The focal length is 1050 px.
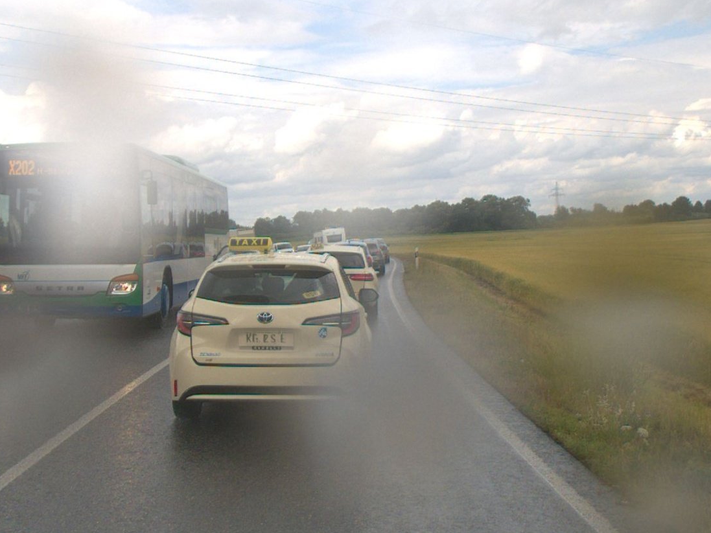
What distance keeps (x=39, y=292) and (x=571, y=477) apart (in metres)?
12.3

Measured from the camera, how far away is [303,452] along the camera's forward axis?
807 cm

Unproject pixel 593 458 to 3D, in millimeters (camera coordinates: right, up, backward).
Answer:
(1711, -1322, -7682)

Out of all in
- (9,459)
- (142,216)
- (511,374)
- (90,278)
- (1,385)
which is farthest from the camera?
(142,216)

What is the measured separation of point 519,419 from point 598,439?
3.46 ft

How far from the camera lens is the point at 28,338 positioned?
56.8 feet

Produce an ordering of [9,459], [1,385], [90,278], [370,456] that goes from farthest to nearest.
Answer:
[90,278] > [1,385] > [370,456] > [9,459]

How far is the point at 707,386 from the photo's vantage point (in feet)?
53.5

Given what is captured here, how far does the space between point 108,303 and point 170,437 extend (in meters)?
9.48

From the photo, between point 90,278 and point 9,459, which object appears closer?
point 9,459

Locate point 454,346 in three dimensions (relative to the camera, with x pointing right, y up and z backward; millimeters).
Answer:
(1496, -1159, -16096)

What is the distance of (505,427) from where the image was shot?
8.97m

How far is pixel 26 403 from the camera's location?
10.0m

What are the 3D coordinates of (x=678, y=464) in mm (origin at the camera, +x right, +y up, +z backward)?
(2197, -1284, -7286)

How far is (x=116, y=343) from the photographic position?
16.6m

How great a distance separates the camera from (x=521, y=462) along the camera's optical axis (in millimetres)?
7594

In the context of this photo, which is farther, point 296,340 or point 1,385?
point 1,385

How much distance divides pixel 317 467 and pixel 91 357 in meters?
6.95

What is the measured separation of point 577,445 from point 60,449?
394 centimetres

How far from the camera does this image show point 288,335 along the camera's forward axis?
8.31 m

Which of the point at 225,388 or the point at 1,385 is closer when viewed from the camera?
the point at 225,388

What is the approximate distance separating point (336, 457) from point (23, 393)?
15.5 feet

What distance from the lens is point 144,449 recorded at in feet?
25.7
